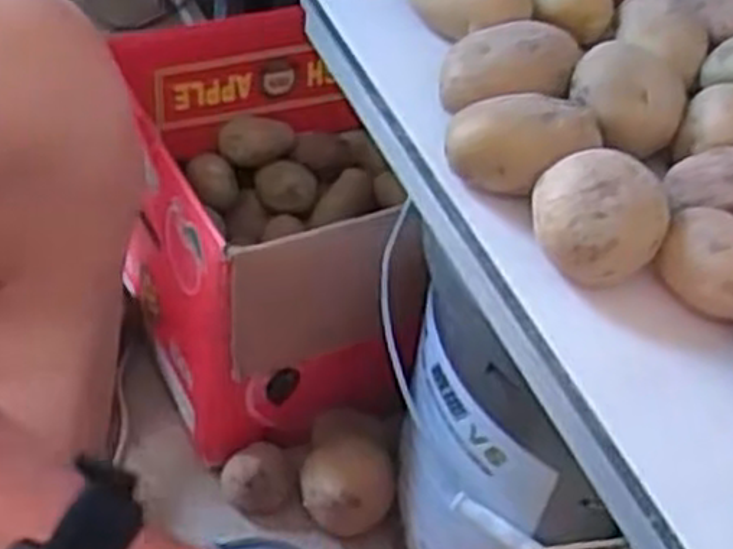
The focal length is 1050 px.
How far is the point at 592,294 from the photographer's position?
474 millimetres

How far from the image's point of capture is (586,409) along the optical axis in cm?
43.7

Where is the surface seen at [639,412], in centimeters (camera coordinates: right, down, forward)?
(11.2, 5.7, 43.8)

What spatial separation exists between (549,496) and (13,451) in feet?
1.191

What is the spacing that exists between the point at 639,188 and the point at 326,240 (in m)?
0.260

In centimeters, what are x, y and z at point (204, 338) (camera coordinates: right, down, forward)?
(-11.9, 4.7, 76.2)

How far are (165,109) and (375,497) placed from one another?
14.55 inches

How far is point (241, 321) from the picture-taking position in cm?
71.1

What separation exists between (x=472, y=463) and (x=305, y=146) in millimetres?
374

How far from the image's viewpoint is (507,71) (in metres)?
0.538

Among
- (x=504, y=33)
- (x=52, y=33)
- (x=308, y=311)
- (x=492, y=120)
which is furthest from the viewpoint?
(x=308, y=311)

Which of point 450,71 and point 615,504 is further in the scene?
point 450,71

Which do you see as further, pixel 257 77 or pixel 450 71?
pixel 257 77

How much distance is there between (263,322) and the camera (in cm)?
71.2

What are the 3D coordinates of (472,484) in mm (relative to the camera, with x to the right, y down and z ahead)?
(64, 128, 645)

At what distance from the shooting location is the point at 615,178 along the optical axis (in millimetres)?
464

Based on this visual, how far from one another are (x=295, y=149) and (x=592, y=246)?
0.491 metres

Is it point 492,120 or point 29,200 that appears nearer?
point 29,200

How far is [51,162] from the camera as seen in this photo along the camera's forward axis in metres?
0.404

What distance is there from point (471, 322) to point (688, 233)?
143 millimetres

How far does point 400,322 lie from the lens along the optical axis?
2.319 feet

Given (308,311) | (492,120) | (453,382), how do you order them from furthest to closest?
(308,311), (453,382), (492,120)

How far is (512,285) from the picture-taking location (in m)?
0.473
